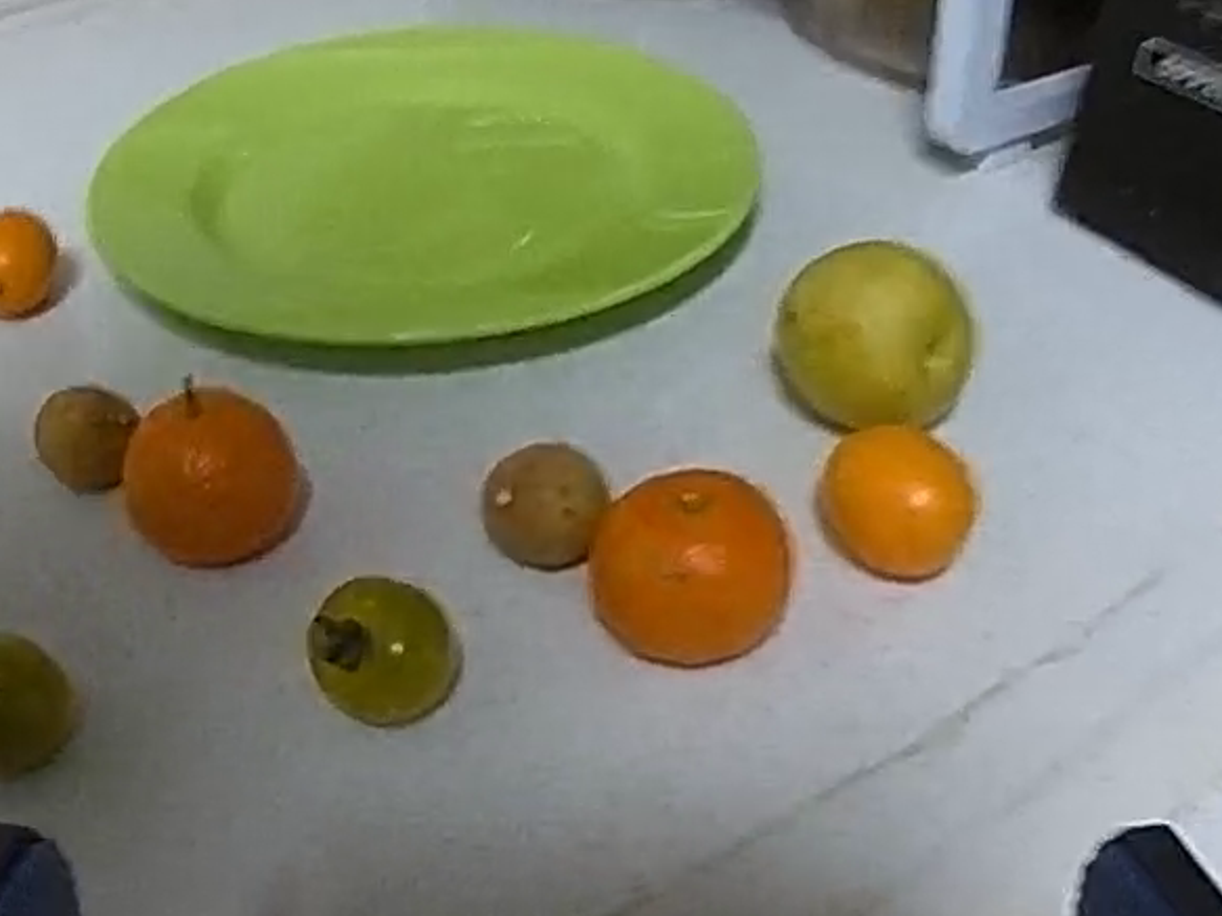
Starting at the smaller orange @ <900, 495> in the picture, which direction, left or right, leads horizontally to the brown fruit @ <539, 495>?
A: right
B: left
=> B: left
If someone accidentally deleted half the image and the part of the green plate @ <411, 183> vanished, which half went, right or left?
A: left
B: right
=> A: left
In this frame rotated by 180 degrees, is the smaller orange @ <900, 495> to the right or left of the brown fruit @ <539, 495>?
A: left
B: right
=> A: left
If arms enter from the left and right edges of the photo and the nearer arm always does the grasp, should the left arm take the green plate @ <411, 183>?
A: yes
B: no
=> A: yes
